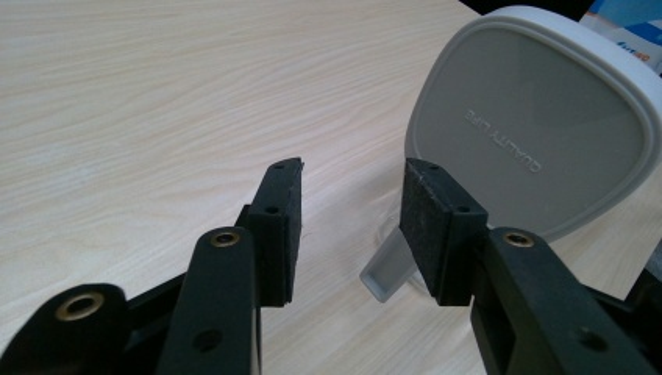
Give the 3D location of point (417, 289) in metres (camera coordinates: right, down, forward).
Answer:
(0.060, 0.071, 0.235)

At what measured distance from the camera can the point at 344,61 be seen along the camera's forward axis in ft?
1.273

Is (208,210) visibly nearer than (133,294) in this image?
No

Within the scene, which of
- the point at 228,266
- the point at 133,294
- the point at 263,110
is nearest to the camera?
the point at 228,266

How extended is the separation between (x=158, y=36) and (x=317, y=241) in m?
0.276

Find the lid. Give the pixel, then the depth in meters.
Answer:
[533, 132], 0.110 meters

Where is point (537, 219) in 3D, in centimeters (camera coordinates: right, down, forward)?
(7.4, 1.1, 12.1)

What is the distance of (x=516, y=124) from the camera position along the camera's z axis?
0.113 metres

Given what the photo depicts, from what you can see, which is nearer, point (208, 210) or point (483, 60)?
point (483, 60)

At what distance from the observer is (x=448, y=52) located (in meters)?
0.119

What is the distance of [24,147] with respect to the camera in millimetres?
238

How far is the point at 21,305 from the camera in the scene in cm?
18.1

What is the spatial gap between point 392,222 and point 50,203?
235 millimetres

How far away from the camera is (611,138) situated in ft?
0.314

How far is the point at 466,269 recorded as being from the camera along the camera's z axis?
0.271 feet

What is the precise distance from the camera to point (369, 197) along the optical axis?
276 millimetres

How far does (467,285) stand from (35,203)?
260mm

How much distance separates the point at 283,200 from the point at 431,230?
3.9 cm
